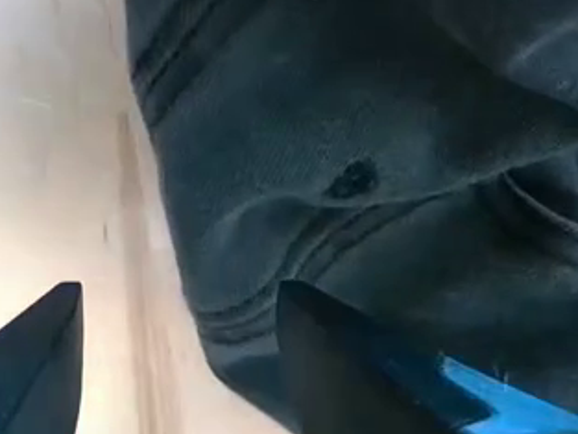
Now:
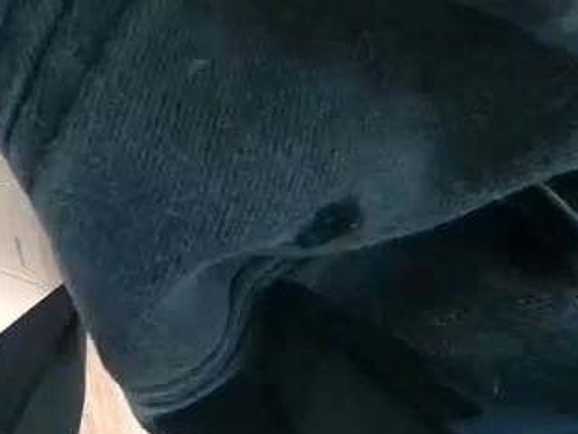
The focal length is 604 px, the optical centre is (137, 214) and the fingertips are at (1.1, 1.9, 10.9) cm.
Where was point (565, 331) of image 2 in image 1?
[550, 298]
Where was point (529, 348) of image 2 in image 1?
[523, 310]
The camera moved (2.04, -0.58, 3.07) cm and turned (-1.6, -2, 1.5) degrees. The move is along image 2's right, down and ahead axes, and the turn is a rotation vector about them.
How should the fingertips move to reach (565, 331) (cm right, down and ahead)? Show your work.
Same point in image 1: (550, 298)
Lens distortion: small
Corrected for the turn = (550, 298) rotated by (1.6, 2, -1.5) degrees = (582, 271)
Shift in y = 271 - 331 = -60 px
Pixels from centre = 271 - 214 = 57 px
Depth = (focal length * move down - pixels from centre * move ahead) / shift = (604 * (-0.58) - 57 * 3.07) / (-60) = (-350.32 - 174.99) / (-60) = -525.31 / (-60) = 8.8 cm
Right of the camera = (x - centre x) * depth / focal length = (565 - 137) * 8.8 / 604 = 6.2 cm
Down from the camera = (y - centre y) * depth / focal length = (331 - 214) * 8.8 / 604 = 1.7 cm
From the fingertips = (right, down, depth) - fingertips = (6.2, 1.7, 8.8) - (1.1, 1.9, 10.9) = (5.1, -0.2, -2.1) cm
If I closed now, would that point be between the fingertips? no
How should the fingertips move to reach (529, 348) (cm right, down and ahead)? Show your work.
Same point in image 1: (523, 310)
Lens distortion: small
Corrected for the turn = (523, 310) rotated by (1.6, 2, -1.5) degrees = (554, 284)
Shift in y = 284 - 348 = -64 px
Pixels from centre = 284 - 214 = 70 px
Depth = (focal length * move down - pixels from centre * move ahead) / shift = (604 * (-0.58) - 70 * 3.07) / (-64) = (-350.32 - 214.9) / (-64) = -565.22 / (-64) = 8.8 cm
Right of the camera = (x - centre x) * depth / focal length = (529 - 137) * 8.8 / 604 = 5.7 cm
Down from the camera = (y - centre y) * depth / focal length = (348 - 214) * 8.8 / 604 = 2.0 cm
From the fingertips = (right, down, depth) - fingertips = (5.7, 2.0, 8.8) - (1.1, 1.9, 10.9) = (4.6, 0.1, -2.1) cm
If I closed now, would that point be between the fingertips? maybe
